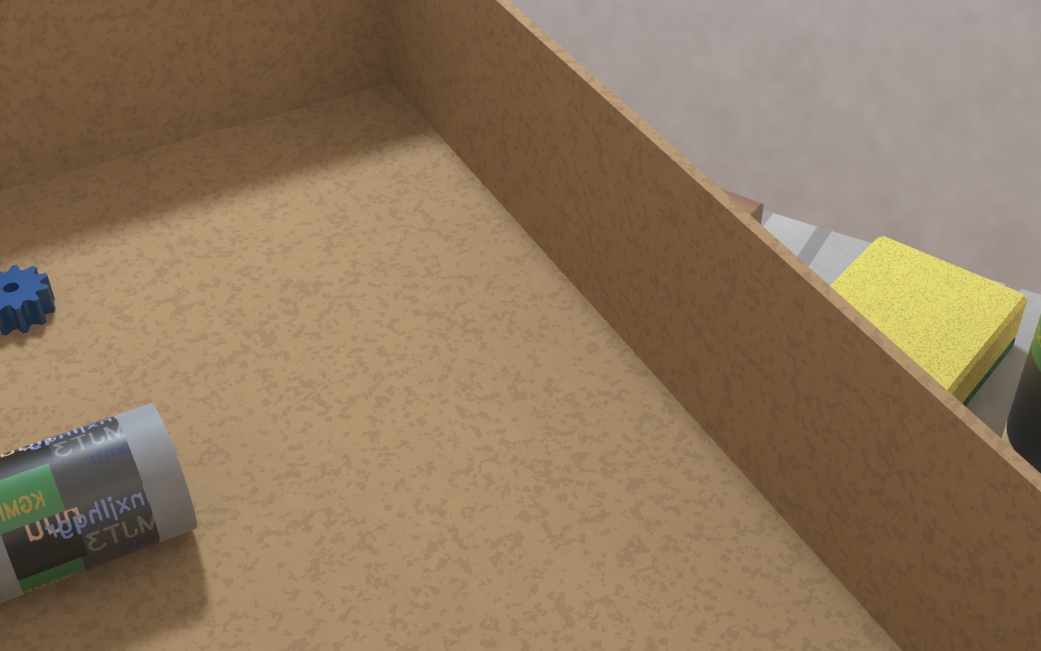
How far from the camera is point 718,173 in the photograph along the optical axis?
1140mm

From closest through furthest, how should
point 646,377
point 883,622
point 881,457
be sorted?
point 881,457, point 883,622, point 646,377

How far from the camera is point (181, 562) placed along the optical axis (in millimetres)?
536

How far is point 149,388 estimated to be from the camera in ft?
2.007

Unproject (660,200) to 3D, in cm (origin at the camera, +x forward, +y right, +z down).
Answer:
(55.8, 5.7, -5.1)

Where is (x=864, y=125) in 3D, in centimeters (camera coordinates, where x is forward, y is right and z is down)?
(101.6, 25.6, -14.9)

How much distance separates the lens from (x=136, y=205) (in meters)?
0.718

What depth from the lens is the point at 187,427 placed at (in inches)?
23.34

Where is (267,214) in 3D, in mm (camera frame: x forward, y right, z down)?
(711, -132, -58)

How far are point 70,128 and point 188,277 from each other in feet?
0.409

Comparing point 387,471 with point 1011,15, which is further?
point 1011,15

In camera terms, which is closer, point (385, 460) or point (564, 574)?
point (564, 574)

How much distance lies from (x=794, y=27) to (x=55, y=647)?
0.717 meters

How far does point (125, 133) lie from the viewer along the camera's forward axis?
0.744m

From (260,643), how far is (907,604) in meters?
0.237

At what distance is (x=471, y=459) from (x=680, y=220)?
0.438 feet

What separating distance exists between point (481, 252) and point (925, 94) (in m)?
0.436

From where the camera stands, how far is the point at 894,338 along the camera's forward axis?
0.591 m

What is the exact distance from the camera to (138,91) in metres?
0.733

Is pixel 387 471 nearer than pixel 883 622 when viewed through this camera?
No

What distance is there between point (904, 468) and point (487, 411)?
0.199 meters

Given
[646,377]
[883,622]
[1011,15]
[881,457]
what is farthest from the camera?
[1011,15]

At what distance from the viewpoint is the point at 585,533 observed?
546 mm
